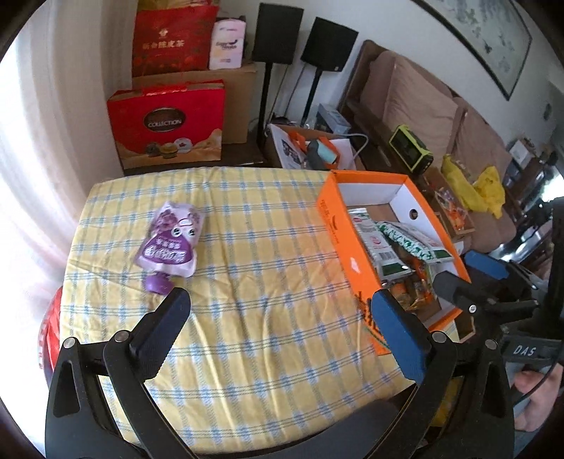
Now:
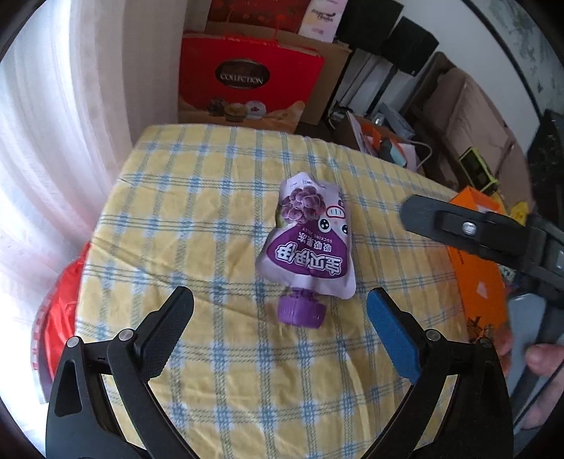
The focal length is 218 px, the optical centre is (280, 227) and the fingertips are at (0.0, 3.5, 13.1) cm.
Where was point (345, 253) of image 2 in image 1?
[189, 248]
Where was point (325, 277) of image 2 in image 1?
[173, 264]
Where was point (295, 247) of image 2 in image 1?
[155, 247]
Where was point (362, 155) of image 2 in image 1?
[239, 171]
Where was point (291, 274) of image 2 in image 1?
[153, 263]
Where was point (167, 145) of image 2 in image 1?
[103, 197]
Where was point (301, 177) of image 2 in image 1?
[165, 204]
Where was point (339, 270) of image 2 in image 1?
[183, 258]
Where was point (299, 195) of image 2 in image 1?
[161, 216]
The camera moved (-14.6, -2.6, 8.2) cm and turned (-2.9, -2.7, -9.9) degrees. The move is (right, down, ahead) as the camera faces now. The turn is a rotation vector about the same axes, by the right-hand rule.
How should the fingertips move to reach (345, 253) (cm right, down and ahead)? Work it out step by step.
In image 1: (189, 248)
Lens distortion: too large to triangulate
Depth by eye ≈ 16.0 cm
Right of the camera ≈ 5.0 cm
Down from the camera ≈ 2.0 cm
Offset = (right, down, depth) - fingertips = (5.0, 2.0, 16.0) - (0.0, 3.5, 13.1) = (5.0, -1.5, 2.9) cm
Between the fingers? no
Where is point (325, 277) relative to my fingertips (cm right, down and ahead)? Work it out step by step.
In image 1: (173, 264)
Lens distortion: too large to triangulate
Depth by eye ≈ 14.6 cm
Right of the camera = (x - centre x) · depth / focal length = (325 - 280) · 14.6 / 218 = 3.0 cm
Down from the camera = (y - centre y) · depth / focal length = (277 - 227) · 14.6 / 218 = 3.3 cm
Offset = (right, down, depth) - fingertips = (3.0, 3.3, 14.6) - (0.0, 3.5, 13.1) = (3.0, -0.2, 1.5) cm
Between the fingers? maybe
